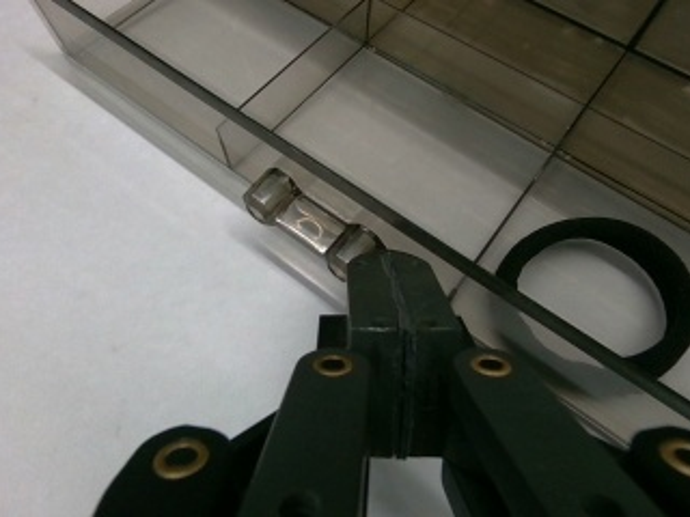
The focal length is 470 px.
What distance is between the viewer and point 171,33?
0.530ft

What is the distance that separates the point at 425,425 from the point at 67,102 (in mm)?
143

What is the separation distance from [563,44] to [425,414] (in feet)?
0.33

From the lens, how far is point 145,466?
54mm

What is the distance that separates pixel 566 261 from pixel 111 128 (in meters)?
0.14

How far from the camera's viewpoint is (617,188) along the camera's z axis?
136 millimetres

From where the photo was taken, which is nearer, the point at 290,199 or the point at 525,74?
the point at 290,199

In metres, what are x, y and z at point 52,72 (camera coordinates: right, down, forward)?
(-0.095, -0.061, 0.151)

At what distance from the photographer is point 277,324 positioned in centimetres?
11.5

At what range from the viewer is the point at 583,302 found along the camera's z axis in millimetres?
121

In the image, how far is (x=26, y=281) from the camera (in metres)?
0.12

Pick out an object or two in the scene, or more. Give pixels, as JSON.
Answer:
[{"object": "black ring", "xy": [678, 296]}, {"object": "clear latch", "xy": [307, 227]}]

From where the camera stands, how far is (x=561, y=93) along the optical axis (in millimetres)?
129

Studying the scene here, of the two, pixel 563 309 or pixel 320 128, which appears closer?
pixel 563 309

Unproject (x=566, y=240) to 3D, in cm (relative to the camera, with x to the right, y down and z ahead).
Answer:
(6.1, -0.5, 12.9)

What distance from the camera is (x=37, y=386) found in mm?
106

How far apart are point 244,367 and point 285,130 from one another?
0.240ft
